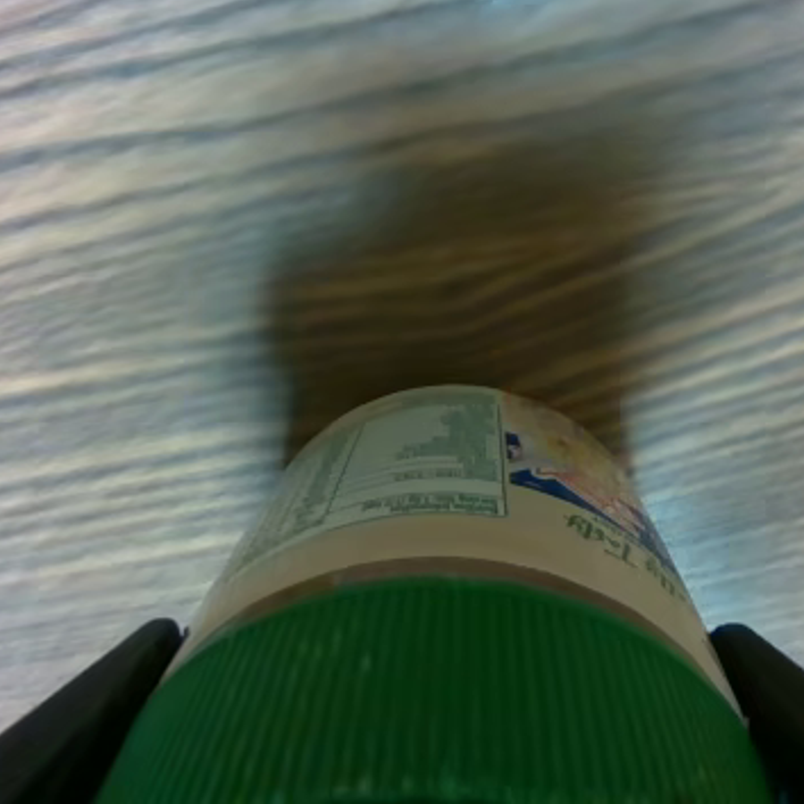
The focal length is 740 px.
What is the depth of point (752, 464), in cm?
12.8
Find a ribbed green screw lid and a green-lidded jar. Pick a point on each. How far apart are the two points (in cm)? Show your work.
Ribbed green screw lid: at (421, 689), depth ~ 5.9 cm
Green-lidded jar: at (446, 652), depth ~ 6.2 cm
Difference across the image ~ 0.3 cm
Depth difference = 6.2 - 5.9 = 0.3 cm
Straight-line distance = sqrt(difference across the image**2 + depth difference**2) = sqrt(0.3**2 + 0.3**2) = 0.4 cm
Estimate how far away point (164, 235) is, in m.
0.116
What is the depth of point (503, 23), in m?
0.103
